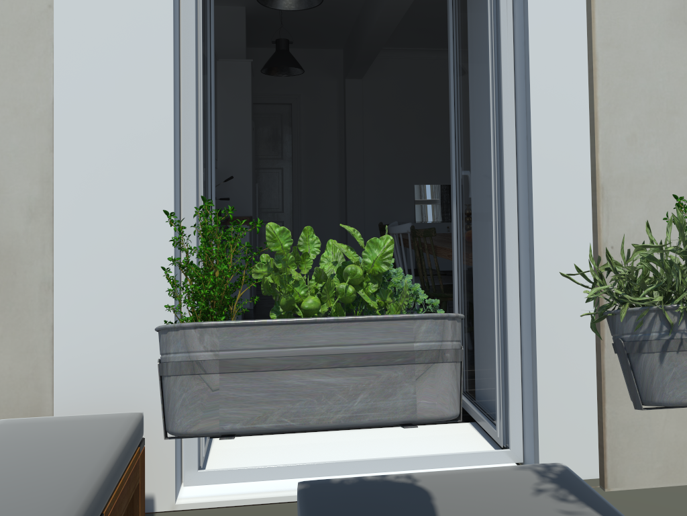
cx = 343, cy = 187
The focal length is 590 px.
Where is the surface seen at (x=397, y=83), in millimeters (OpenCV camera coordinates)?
(745, -1431, 8154)

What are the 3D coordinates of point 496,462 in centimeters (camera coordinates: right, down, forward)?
(55, 99, 212)

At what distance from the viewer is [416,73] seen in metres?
8.19

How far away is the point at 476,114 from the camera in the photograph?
12.6m

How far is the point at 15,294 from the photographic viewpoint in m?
1.74

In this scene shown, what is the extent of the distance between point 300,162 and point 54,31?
239 inches

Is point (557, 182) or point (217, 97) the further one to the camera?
point (217, 97)

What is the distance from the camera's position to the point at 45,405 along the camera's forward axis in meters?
1.74

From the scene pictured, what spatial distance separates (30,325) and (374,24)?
15.1 ft

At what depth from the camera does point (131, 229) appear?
1.88 meters

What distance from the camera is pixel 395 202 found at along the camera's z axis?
8091 millimetres

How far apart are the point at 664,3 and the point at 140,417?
214 centimetres

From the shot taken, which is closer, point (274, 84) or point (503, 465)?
point (503, 465)

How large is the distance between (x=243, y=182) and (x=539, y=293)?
395 centimetres

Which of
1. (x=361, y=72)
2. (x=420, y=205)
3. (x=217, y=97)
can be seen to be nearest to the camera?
(x=217, y=97)

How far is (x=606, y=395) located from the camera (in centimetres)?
196

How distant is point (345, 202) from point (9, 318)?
6345mm

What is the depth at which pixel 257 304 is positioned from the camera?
583 centimetres

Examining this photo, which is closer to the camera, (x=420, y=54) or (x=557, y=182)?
(x=557, y=182)

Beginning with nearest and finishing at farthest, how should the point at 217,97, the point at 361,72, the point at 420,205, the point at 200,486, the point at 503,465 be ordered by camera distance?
the point at 200,486 < the point at 503,465 < the point at 217,97 < the point at 361,72 < the point at 420,205

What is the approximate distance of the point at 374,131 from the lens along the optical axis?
809 cm

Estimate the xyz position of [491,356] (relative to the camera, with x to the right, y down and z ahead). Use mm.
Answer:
(2961, 3377, 11824)

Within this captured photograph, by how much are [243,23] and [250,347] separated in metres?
5.86
